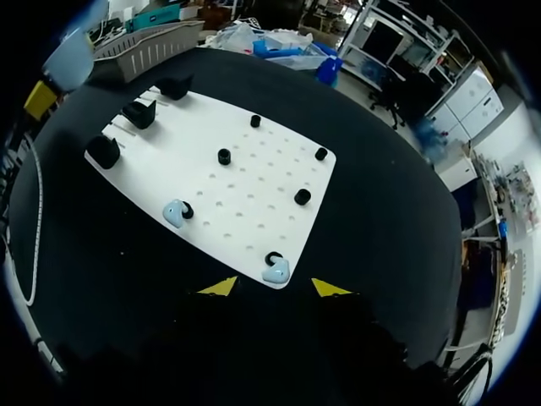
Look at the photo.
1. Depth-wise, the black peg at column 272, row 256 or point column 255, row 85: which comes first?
Closer: the black peg at column 272, row 256
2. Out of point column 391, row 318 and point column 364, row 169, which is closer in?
Point column 391, row 318, I think.
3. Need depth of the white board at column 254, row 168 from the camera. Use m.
Around 0.163 meters.
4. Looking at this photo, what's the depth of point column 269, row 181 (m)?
About 0.162 meters from the camera.
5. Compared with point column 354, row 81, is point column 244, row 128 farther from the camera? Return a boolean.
false
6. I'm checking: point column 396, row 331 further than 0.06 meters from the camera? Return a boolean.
true
